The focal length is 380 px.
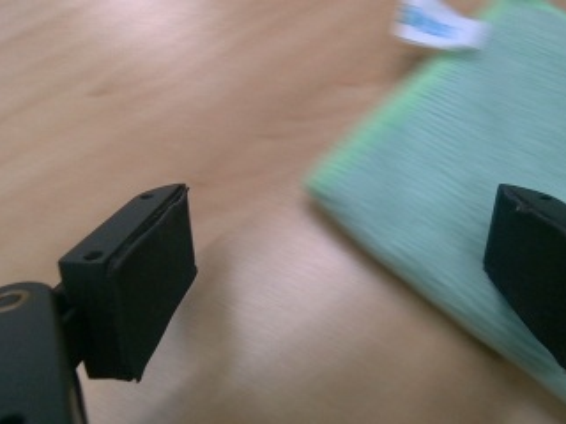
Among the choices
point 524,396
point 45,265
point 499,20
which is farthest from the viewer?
point 499,20

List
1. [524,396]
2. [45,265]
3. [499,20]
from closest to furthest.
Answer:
[524,396]
[45,265]
[499,20]

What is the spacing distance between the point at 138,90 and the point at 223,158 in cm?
4.4

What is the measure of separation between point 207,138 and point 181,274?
57 mm

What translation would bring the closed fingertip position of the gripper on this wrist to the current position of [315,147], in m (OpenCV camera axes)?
(-0.009, -0.028, 0.016)

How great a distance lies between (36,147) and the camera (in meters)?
0.13

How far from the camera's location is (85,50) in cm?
15.2

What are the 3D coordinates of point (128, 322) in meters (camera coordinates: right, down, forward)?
(-0.027, 0.019, 0.069)

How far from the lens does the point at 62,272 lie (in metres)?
0.07

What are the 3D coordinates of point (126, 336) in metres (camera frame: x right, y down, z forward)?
(-0.027, 0.022, 0.068)

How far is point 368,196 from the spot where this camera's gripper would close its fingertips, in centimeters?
1.2

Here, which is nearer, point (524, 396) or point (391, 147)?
point (524, 396)

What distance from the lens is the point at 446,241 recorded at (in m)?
0.10

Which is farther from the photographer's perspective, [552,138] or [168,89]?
[168,89]

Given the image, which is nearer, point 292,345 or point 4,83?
point 292,345

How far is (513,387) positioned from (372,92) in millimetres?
101

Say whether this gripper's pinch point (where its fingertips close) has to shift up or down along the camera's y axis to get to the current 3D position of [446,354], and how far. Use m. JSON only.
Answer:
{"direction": "down", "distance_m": 0.031}

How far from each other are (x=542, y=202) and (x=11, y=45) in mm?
188

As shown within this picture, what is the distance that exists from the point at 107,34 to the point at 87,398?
0.13 meters

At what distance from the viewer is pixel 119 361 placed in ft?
0.23

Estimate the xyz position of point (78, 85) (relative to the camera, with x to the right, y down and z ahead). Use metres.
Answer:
(-0.074, -0.046, 0.144)

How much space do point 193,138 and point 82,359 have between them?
0.08 meters

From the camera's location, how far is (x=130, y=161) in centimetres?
12.9

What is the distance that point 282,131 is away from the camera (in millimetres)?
130

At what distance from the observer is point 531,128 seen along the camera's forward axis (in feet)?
0.39

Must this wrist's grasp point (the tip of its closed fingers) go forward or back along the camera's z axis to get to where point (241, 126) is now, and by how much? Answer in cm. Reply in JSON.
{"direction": "forward", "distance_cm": 2.1}

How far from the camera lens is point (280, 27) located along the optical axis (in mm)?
151
